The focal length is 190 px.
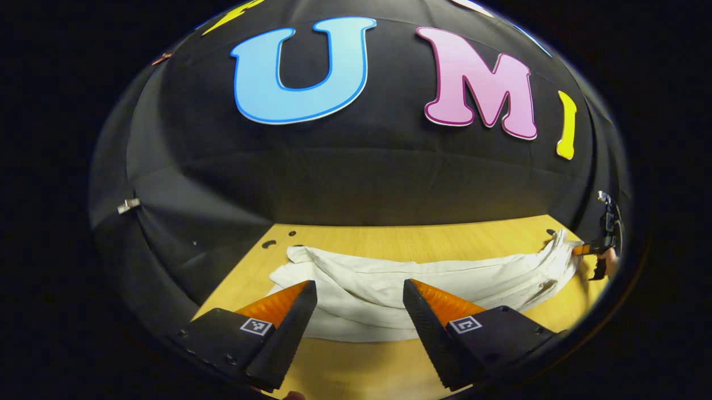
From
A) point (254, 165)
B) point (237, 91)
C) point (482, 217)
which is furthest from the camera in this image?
point (482, 217)

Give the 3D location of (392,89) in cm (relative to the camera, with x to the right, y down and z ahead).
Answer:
(6.6, -23.0, 27.2)

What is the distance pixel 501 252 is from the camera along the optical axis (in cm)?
33.5

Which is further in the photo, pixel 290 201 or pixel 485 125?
pixel 290 201

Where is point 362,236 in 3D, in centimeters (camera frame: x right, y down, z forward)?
(1.8, 11.4, 48.4)

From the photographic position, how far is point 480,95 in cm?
24.4

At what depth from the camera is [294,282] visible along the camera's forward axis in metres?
0.319

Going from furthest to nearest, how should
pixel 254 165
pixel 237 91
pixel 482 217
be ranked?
pixel 482 217 > pixel 254 165 > pixel 237 91

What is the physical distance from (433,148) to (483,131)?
0.131m

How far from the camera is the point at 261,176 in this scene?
1.350ft

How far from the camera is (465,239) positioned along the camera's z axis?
0.423 meters

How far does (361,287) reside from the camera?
0.984 ft

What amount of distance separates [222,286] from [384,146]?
49.7 cm

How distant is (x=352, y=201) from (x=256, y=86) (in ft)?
1.263

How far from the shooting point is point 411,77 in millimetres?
251

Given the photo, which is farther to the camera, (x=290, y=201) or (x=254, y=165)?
(x=290, y=201)

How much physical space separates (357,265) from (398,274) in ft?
0.295

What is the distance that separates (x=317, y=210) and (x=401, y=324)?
14.88 inches

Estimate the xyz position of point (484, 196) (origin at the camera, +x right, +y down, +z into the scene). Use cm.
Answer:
(34.8, -1.2, 40.6)

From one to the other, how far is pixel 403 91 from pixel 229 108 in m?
0.376

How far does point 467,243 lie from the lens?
40.4cm

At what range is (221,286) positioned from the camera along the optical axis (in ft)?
0.918

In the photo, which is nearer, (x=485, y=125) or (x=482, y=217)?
(x=485, y=125)
